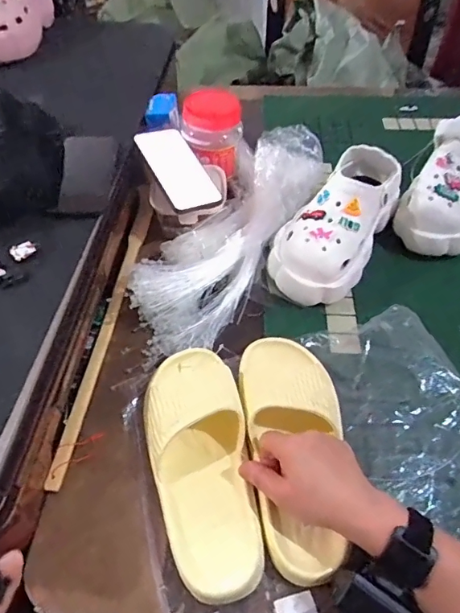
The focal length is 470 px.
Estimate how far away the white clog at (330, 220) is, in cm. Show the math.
Edge pixels: (398, 160), (283, 295)
Real span across the view ~ 24.8 cm
Span in pixels = sqrt((398 - 283)**2 + (295 - 160)**2) = 177 px
Distance from the camera = focal length * real span / span in pixels = 470 * 24.8 / 177 = 65.9 cm
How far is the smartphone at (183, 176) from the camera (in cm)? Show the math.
Edge pixels: (154, 131), (201, 209)
Real span across the view ~ 13.4 cm
Span in pixels = sqrt((201 - 154)**2 + (209 - 131)**2) = 91 px
Distance from the camera = focal length * real span / span in pixels = 470 * 13.4 / 91 = 69.2 cm
